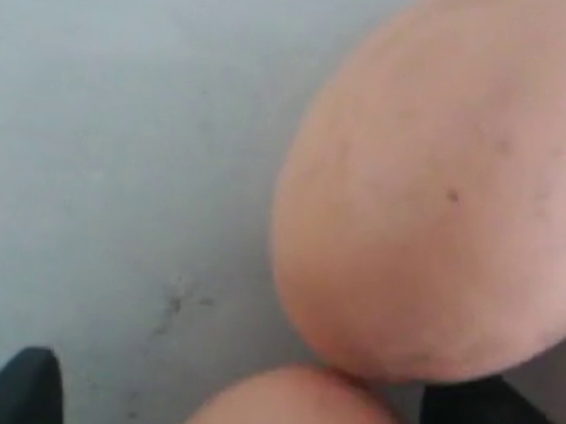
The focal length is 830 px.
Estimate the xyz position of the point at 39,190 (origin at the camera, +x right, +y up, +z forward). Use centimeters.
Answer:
(-3.8, 0.3, 12.7)

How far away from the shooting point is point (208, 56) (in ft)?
0.42

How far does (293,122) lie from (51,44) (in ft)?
0.13

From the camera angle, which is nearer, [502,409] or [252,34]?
[502,409]

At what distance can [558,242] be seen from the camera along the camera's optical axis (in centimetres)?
8.5

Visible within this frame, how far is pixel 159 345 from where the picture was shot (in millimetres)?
131

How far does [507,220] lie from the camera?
0.278ft

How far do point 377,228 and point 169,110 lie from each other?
0.05 meters

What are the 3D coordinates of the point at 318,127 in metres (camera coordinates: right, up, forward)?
(0.004, 0.010, 0.101)

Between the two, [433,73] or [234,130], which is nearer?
[433,73]

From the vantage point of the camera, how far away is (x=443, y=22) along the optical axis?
93 millimetres

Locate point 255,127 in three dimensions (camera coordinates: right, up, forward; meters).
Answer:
(-0.004, 0.013, 0.129)

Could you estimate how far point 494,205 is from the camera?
0.09 meters

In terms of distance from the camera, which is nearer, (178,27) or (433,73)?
(433,73)

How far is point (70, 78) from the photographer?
0.414 feet

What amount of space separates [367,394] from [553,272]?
0.03m

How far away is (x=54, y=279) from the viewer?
128mm

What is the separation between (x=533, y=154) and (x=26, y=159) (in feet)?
0.25

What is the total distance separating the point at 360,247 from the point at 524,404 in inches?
1.13

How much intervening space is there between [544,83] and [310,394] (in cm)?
4.4

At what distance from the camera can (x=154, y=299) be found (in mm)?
130
